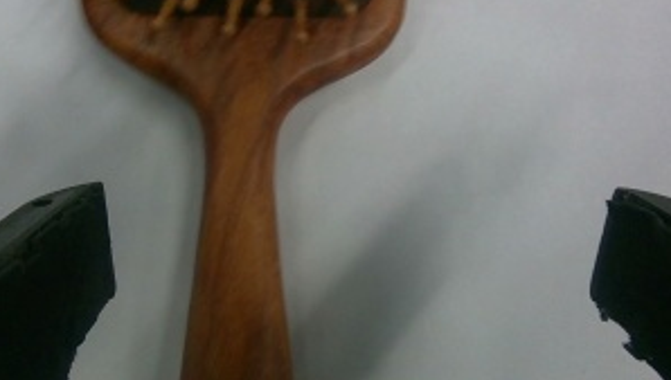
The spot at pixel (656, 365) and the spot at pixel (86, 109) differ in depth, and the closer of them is the spot at pixel (656, 365).
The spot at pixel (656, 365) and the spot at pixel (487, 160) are 3 inches apart.
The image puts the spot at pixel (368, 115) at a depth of 5 inches.
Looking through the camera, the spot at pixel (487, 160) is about 6 inches away.
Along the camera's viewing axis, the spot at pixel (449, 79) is 6 inches out.
